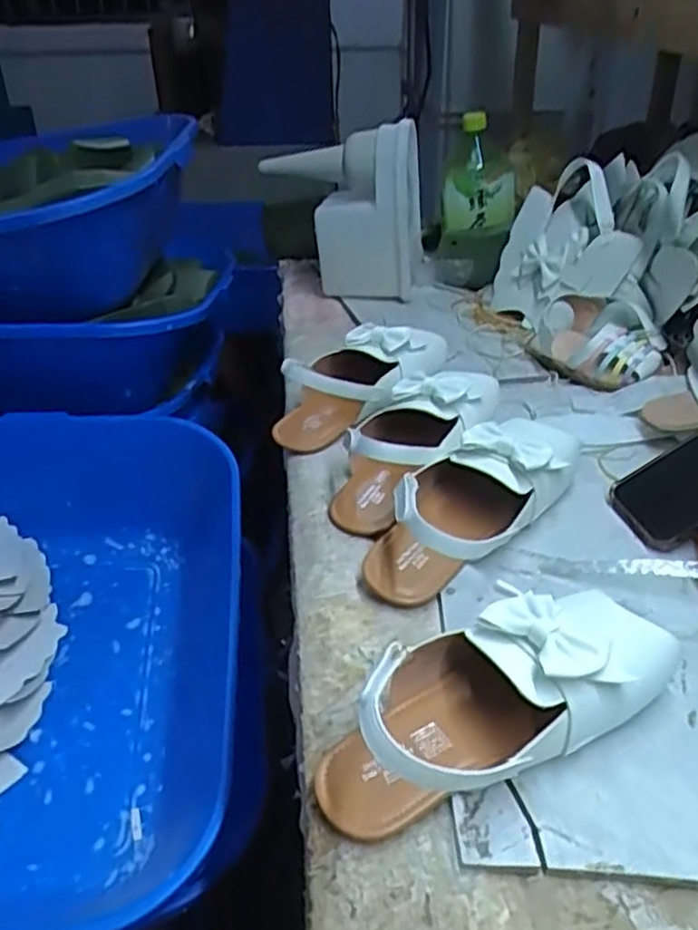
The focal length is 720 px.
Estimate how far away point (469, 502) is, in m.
0.50
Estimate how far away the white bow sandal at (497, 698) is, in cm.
38.4
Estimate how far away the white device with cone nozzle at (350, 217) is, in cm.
93.2
